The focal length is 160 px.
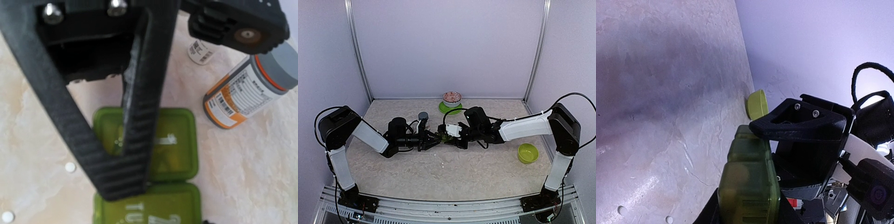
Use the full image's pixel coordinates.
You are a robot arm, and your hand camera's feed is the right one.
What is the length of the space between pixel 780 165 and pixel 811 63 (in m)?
0.60

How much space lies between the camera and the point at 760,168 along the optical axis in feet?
0.25

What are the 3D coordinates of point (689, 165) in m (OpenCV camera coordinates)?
(-0.074, 0.069, 0.200)

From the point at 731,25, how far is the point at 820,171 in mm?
488

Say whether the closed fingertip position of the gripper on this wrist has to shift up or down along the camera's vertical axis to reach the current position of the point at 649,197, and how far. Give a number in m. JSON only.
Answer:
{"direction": "down", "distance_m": 0.032}

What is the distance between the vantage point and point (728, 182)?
0.218ft

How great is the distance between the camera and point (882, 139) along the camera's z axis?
0.519 feet

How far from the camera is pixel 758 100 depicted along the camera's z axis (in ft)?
1.54

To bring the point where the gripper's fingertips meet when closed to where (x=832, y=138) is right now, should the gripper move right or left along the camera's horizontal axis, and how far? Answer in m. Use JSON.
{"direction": "right", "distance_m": 0.068}

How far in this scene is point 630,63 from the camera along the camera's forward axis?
0.422ft

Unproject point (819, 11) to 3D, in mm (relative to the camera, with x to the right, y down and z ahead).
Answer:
(317, -434, 568)

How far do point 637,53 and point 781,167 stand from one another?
189 millimetres

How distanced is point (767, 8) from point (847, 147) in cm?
68.2

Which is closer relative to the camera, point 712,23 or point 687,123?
point 687,123

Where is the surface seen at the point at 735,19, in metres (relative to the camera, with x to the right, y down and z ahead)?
(-0.038, -0.326, 0.519)

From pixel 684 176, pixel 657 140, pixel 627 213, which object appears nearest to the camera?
pixel 627 213

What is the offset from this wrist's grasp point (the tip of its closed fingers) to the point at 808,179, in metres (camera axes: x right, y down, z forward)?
(0.058, 0.012, 0.045)

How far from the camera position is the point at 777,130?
0.10 meters

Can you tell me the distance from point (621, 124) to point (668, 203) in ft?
0.32

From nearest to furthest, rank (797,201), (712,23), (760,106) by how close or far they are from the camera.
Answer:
(712,23), (760,106), (797,201)

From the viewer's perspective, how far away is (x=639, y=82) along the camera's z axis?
0.462 ft

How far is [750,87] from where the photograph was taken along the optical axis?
594mm

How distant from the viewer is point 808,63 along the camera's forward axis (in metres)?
0.65

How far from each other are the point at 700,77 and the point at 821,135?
214 millimetres

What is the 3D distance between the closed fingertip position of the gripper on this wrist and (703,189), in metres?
0.15

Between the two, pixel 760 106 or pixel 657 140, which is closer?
pixel 657 140

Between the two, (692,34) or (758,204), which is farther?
(692,34)
